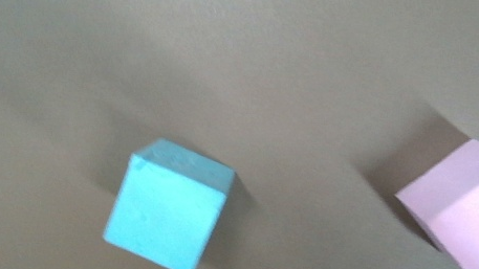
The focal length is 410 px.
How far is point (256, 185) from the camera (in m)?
0.30
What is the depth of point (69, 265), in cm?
32.6
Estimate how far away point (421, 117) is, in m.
0.28
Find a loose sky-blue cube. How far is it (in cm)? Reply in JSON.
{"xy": [169, 205], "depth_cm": 24.1}
